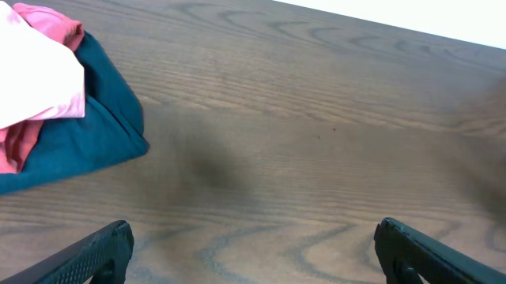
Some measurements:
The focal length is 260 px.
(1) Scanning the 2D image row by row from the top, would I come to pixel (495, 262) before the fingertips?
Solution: no
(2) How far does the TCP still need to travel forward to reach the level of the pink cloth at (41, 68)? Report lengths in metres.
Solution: 0.179 meters
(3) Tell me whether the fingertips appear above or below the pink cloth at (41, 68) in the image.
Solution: below
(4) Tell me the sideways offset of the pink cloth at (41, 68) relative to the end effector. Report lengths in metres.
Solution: left 0.204 meters
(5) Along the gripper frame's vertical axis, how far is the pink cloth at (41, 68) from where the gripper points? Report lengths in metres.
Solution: up 0.029 meters
